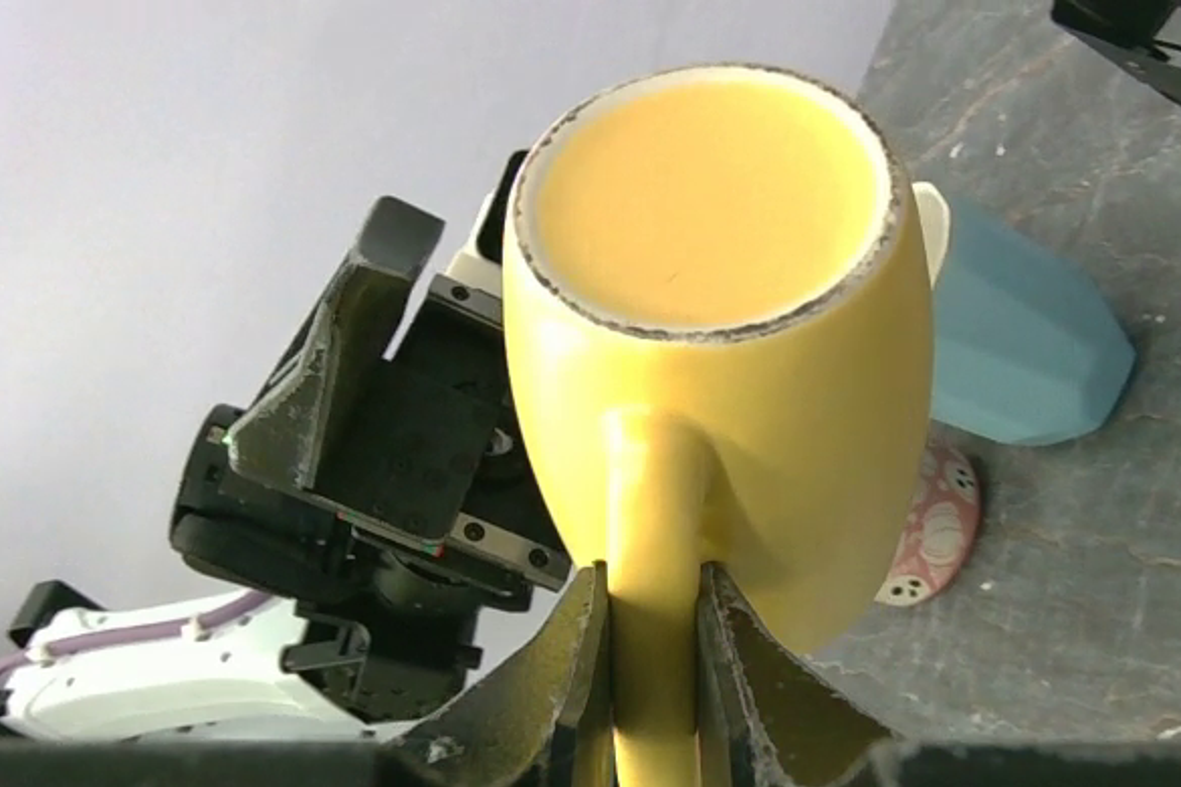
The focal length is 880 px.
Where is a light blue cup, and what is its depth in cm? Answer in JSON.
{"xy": [1036, 352], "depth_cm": 32.4}
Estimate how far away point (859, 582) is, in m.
0.157
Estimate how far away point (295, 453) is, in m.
0.215
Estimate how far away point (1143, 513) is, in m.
0.328
